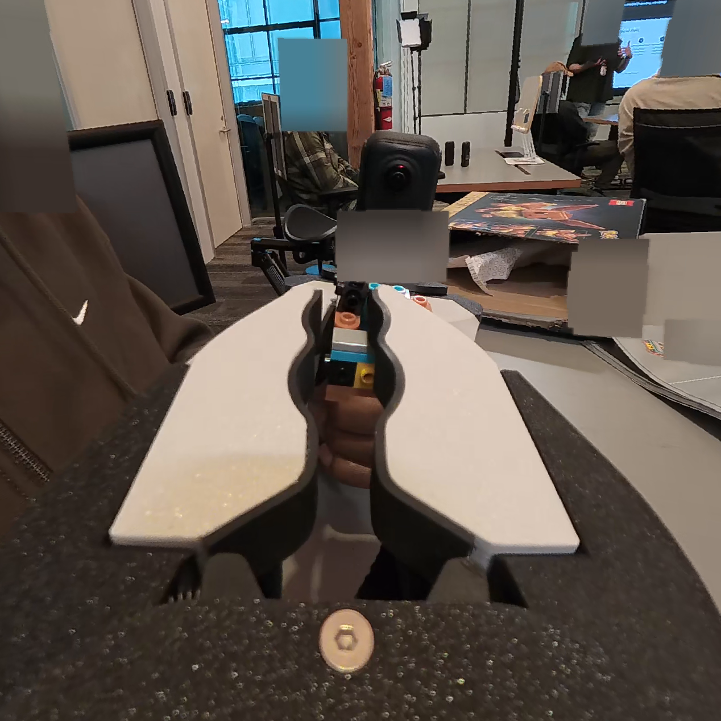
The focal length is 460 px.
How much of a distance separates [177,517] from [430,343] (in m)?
0.062

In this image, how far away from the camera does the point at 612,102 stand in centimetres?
460.1

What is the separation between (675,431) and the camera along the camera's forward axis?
1.153 ft

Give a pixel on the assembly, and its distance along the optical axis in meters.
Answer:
(347, 350), 0.133 meters

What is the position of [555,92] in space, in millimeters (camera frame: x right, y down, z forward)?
(1548, -2130, 3489)

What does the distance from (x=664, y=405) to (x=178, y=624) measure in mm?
420

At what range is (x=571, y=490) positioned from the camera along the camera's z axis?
0.075m

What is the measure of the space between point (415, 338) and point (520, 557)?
0.168ft

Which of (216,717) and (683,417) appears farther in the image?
(683,417)

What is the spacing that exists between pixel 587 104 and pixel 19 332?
4726 millimetres

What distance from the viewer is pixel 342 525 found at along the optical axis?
293 mm

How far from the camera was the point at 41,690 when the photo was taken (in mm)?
48

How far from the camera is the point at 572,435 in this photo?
0.084m

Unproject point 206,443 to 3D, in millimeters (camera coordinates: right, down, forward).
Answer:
(-26, 14, 78)

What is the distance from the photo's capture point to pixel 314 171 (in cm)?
207.2

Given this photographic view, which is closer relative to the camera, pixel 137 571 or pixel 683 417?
pixel 137 571

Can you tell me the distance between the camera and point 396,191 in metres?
0.255

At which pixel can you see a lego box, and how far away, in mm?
(545, 217), 608 mm
